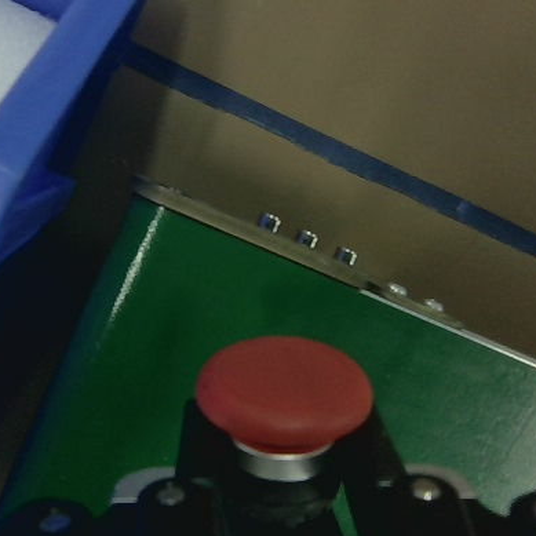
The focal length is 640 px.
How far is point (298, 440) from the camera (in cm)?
13.5
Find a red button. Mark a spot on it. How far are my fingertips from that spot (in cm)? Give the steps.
Where the fingertips would meet: pixel (277, 440), depth ≈ 16.0 cm
Red button: pixel (287, 394), depth ≈ 14.4 cm
Ahead = object depth - fingertip depth = 14.4 - 16.0 = -1.6 cm
Right of the fingertips ≈ 0.1 cm
Down from the fingertips ≈ -1.6 cm
Straight-line distance = √(ahead² + right² + down²) = √((-1.6)² + 0.1² + (-1.6)²) = 2.3 cm
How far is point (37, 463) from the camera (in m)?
0.197
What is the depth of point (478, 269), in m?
0.286
